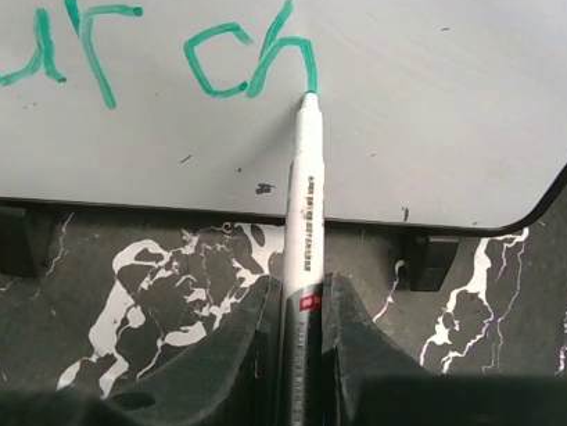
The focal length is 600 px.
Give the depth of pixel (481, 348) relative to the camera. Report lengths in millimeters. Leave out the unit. 268
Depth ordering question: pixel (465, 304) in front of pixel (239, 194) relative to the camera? No.
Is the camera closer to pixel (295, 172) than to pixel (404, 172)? Yes.
